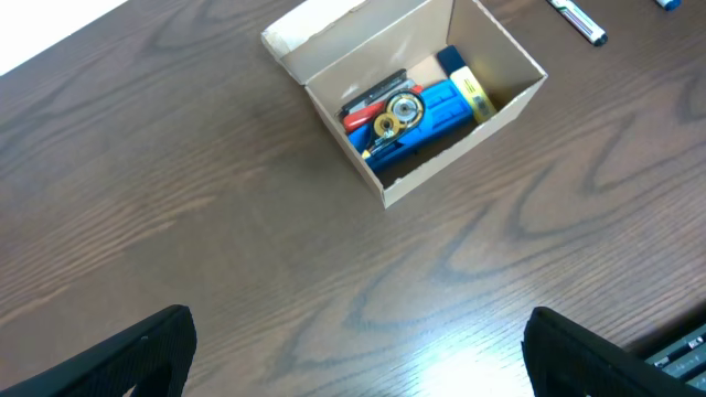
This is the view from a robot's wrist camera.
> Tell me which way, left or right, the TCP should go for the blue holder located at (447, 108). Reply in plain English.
Going by the photo, right.
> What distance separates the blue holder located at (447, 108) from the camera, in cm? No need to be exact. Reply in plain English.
Close to 41 cm.
